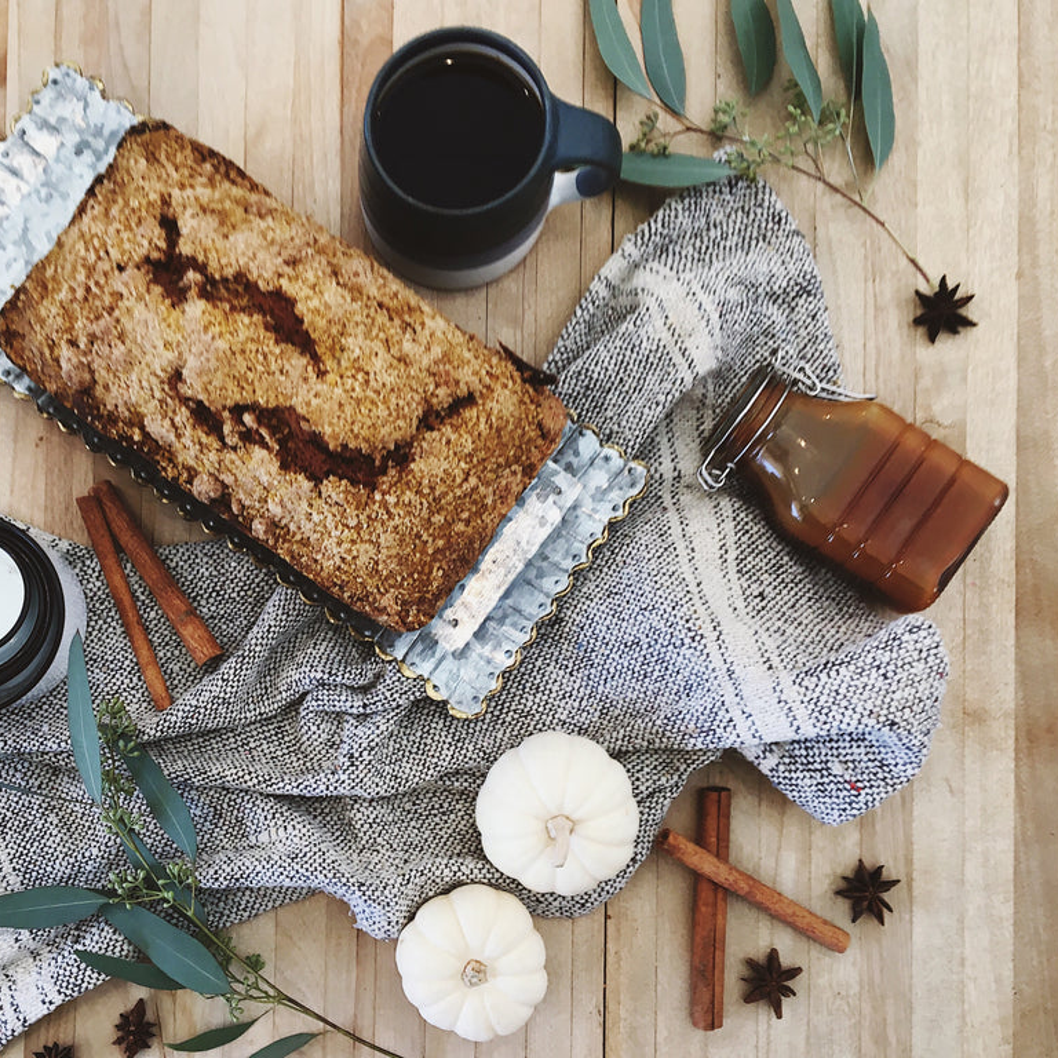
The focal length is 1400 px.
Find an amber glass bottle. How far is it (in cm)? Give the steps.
Position in the image: (854, 484)
Endpoints: (725, 413), (970, 548)
Size in the image = √((970 − 725)² + (548 − 413)²) = 280 px
Actual size ≈ 12.3 cm
Distance = focal length × actual size / size in the image = 1400 × 12.3 / 280 = 61.5 cm
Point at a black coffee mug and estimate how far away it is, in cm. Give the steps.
Position in the image: (473, 157)
Endpoints: (385, 261), (540, 72)
Size in the image = √((540 − 385)² + (261 − 72)²) = 244 px
Actual size ≈ 10.2 cm
Distance = focal length × actual size / size in the image = 1400 × 10.2 / 244 = 58.5 cm
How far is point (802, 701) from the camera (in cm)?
63.2
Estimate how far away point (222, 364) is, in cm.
57.0
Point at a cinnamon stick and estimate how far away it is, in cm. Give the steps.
Position in the image: (710, 916)
Endpoints: (704, 1029), (715, 785)
Size in the image = √((715 − 704)² + (1029 − 785)²) = 244 px
Actual size ≈ 11.4 cm
Distance = focal length × actual size / size in the image = 1400 × 11.4 / 244 = 65.4 cm
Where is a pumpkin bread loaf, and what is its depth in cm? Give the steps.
Position in the image: (278, 375)
Endpoints: (68, 227), (495, 524)
Size in the image = √((495 − 68)² + (524 − 227)²) = 520 px
Actual size ≈ 21.6 cm
Distance = focal length × actual size / size in the image = 1400 × 21.6 / 520 = 58.2 cm
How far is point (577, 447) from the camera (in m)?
0.62
